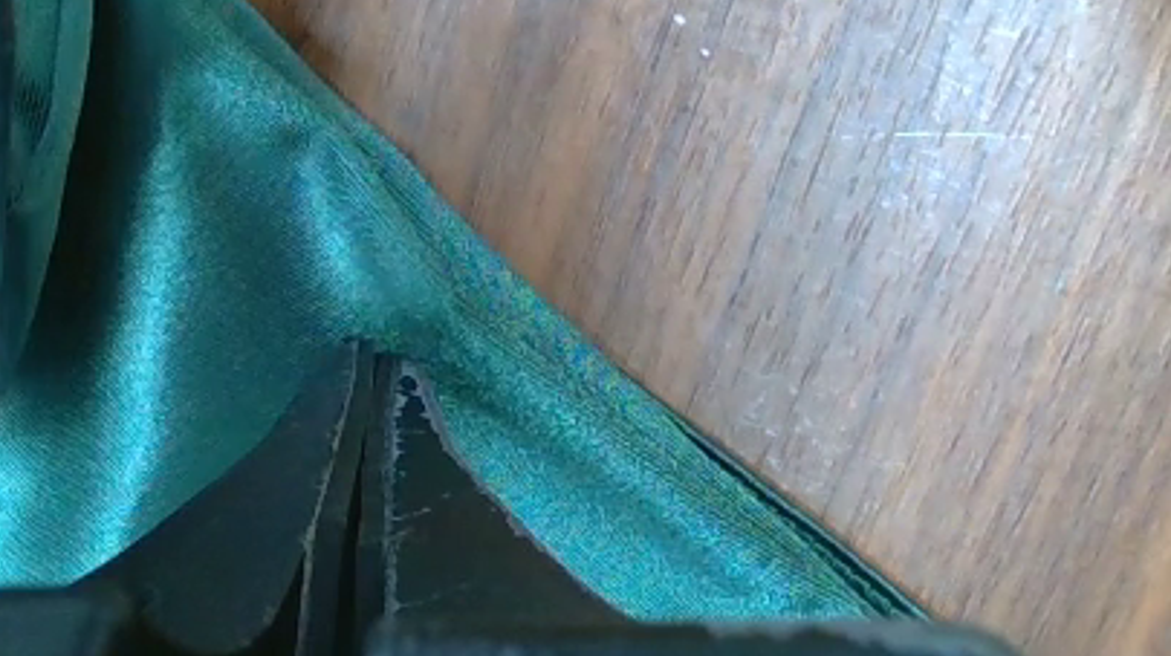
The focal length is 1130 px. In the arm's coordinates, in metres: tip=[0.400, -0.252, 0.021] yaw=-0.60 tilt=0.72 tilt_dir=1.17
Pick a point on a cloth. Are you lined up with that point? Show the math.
Cloth: at (229, 223)
Going straight down, the gripper lands at: (385, 364)
Gap right in the picture ~ -0.019 m
Gap up in the picture ~ 0.020 m
Picture right, in the arm's axes = (cos(yaw), sin(yaw)) = (cos(-0.60), sin(-0.60)) = (0.825, -0.565)
Picture up, in the arm's axes = (-sin(yaw), cos(yaw)) = (0.565, 0.825)
Move = gap right * picture right + gap up * picture up = -0.019 * (0.825, -0.565) + 0.020 * (0.565, 0.825) = (-0.004, 0.027) m
New position = tip + move = (0.400, -0.252) + (-0.004, 0.027) = (0.396, -0.225) m
Distance to move = sqrt((-0.004)**2 + 0.027**2) = 0.027 m
Lined up (within 0.02 m)? 0.027 >= 0.02, so no
